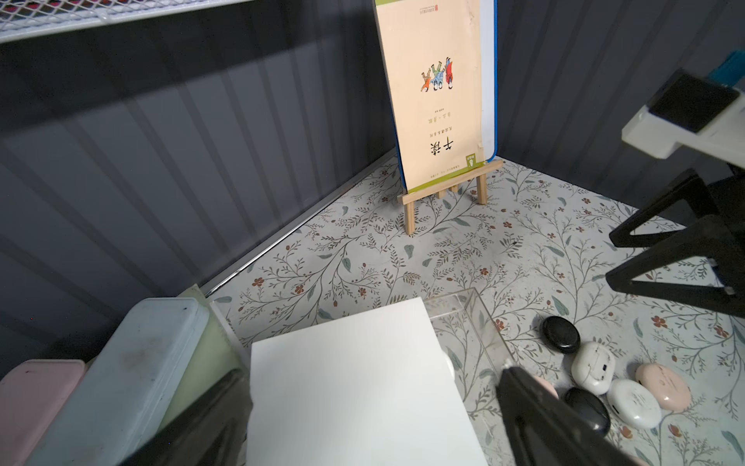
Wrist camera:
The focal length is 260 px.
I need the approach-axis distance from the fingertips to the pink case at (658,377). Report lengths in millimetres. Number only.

149

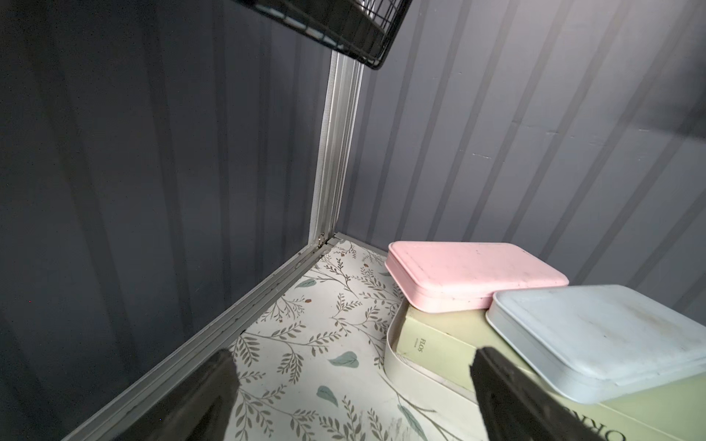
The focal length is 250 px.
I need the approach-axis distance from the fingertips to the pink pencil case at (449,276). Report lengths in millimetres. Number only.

124

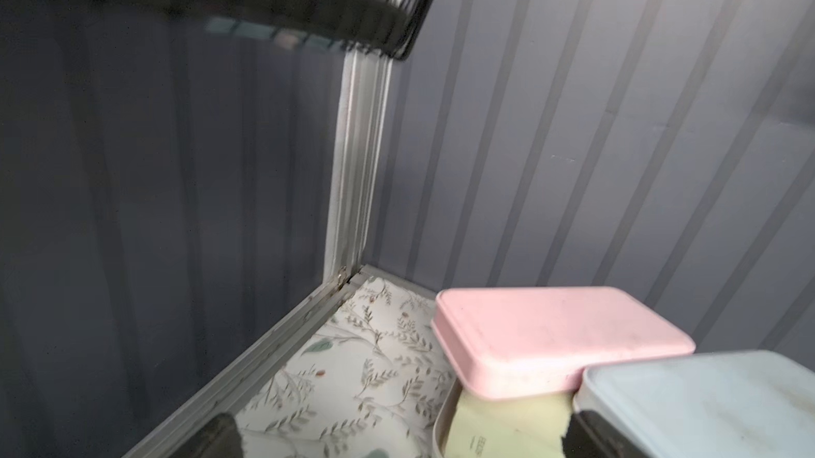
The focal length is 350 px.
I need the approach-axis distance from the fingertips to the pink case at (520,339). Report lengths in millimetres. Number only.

113

